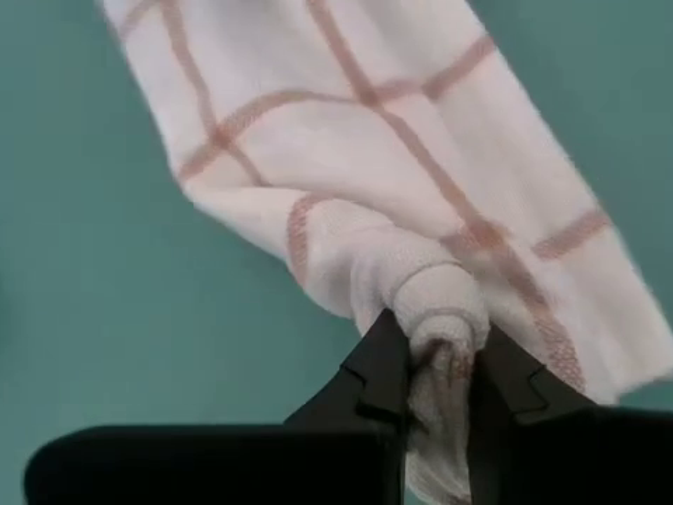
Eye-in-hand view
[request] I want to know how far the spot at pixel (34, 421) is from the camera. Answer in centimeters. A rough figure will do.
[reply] 24cm
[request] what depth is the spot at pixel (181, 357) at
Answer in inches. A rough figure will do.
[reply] 8in
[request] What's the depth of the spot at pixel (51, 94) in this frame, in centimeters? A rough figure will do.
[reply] 24cm
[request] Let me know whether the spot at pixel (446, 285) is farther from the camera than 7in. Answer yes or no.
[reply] no
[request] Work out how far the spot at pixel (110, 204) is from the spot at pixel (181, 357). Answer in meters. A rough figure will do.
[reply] 0.08m
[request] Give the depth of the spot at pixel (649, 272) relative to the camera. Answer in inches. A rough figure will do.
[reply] 6in
